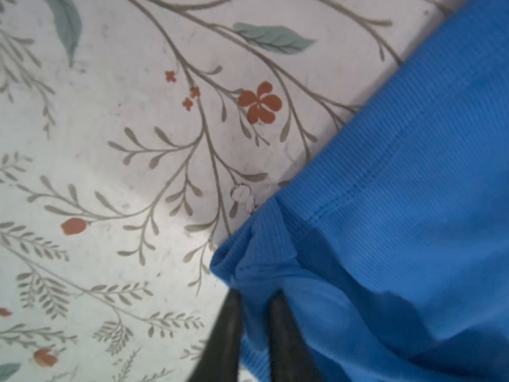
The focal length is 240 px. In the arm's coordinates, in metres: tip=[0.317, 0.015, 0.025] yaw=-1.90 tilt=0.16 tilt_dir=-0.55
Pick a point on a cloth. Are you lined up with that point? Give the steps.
Cloth: at (435, 245)
Where the gripper would land: (256, 304)
Offset right in the picture ≈ 0.082 m
Offset up in the picture ≈ 0.011 m
Picture right, in the arm's axes = (cos(yaw), sin(yaw)) = (cos(-1.90), sin(-1.90)) = (-0.323, -0.946)
Picture up, in the arm's axes = (-sin(yaw), cos(yaw)) = (0.946, -0.323)
Move = offset right × picture right + offset up × picture up = 0.082 × (-0.323, -0.946) + 0.011 × (0.946, -0.323) = (-0.016, -0.081) m
New position = tip + move = (0.317, 0.015) + (-0.016, -0.081) = (0.301, -0.066) m
Distance to move = √((-0.016)² + (-0.081)²) = 0.083 m
Lined up (within 0.02 m)? 0.083 ≥ 0.02, so no
